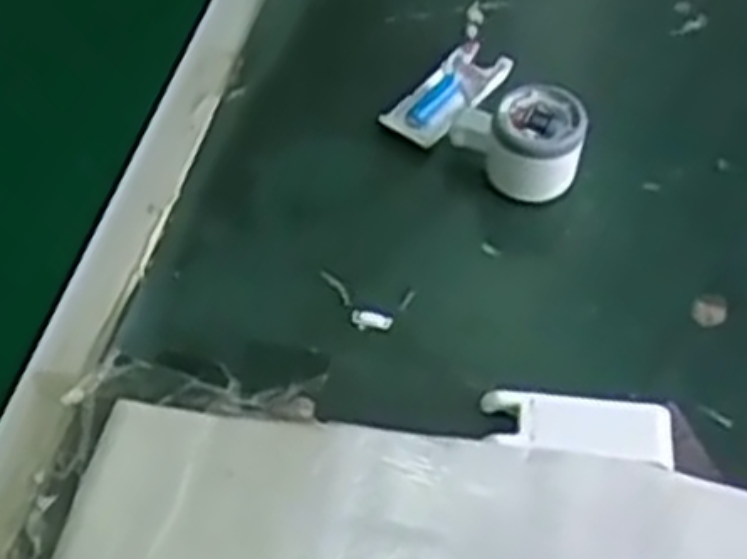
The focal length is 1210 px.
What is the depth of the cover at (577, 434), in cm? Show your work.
Endpoints: (480, 409), (673, 438)
Real span ≈ 10.8 cm
Span in pixels = √((673 - 480)² + (438 - 409)²) = 195 px
Distance = focal length · real span / span in pixels = 1210 · 10.8 / 195 = 67.0 cm
